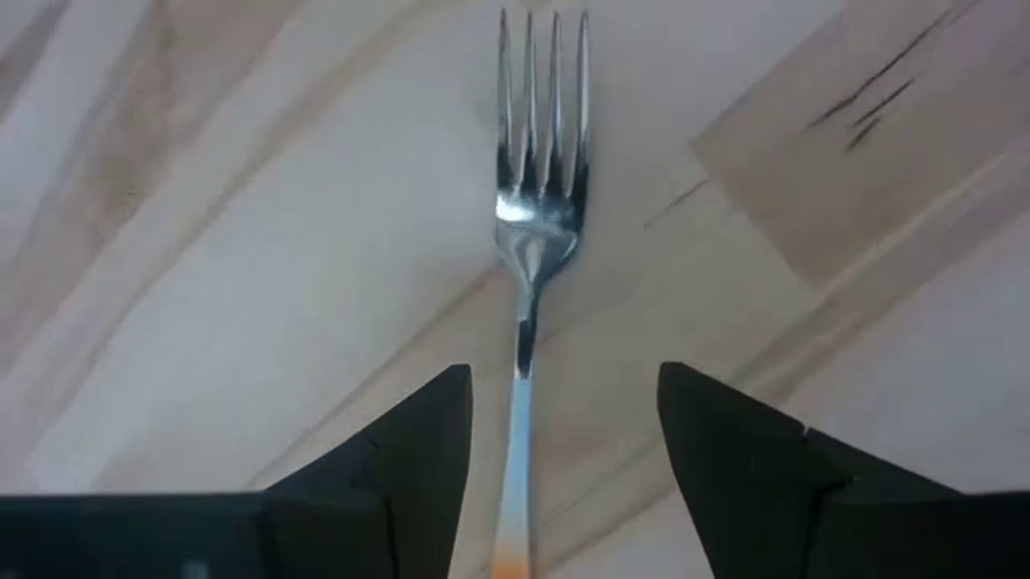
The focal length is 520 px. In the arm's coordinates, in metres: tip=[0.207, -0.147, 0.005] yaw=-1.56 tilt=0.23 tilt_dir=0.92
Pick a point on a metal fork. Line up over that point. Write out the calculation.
Metal fork: at (533, 243)
Going straight down, the gripper lands at: (576, 343)
Gap right in the picture ≈ -0.012 m
Gap up in the picture ≈ 0.025 m
Picture right, in the arm's axes = (cos(yaw), sin(yaw)) = (cos(-1.56), sin(-1.56)) = (0.011, -1.000)
Picture up, in the arm's axes = (-sin(yaw), cos(yaw)) = (1.000, 0.011)
Move = gap right · picture right + gap up · picture up = -0.012 · (0.011, -1.000) + 0.025 · (1.000, 0.011) = (0.025, 0.012) m
Goal = tip + move = (0.207, -0.147) + (0.025, 0.012) = (0.232, -0.135) m
Length of the move = √(0.025² + 0.012²) = 0.028 m
Lined up already (within 0.02 m)? 0.028 ≥ 0.02, so no
